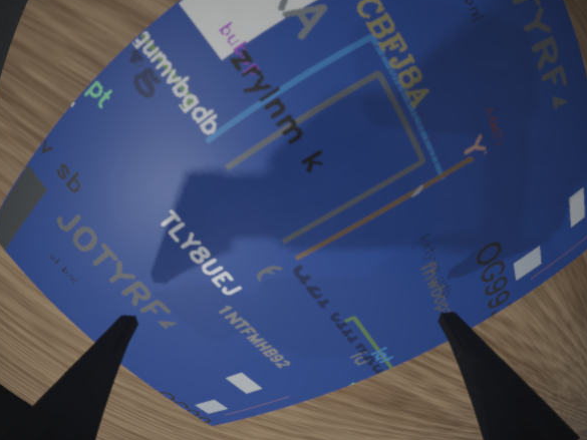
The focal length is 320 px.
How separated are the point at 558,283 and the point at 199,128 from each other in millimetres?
219

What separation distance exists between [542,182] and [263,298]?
117 millimetres

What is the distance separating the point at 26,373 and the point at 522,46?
39.2 cm

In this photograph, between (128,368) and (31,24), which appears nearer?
(31,24)

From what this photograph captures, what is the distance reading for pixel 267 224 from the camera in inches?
4.00

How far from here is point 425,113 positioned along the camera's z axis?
0.282 feet

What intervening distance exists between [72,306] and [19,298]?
8.4 cm

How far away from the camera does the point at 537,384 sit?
21.4 centimetres

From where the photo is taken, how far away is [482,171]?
94mm

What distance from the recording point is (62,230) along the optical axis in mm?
101

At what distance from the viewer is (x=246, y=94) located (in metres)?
0.083

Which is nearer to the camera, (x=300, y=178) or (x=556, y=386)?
(x=300, y=178)

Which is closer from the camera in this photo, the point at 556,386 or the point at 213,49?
the point at 213,49

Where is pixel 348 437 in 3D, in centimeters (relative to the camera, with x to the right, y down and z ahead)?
(4.8, 18.4, 22.3)

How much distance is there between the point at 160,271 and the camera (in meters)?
0.110

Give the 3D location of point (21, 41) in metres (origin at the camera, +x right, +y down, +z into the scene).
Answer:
(-0.116, -0.078, 0.085)

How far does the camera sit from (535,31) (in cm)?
7.1

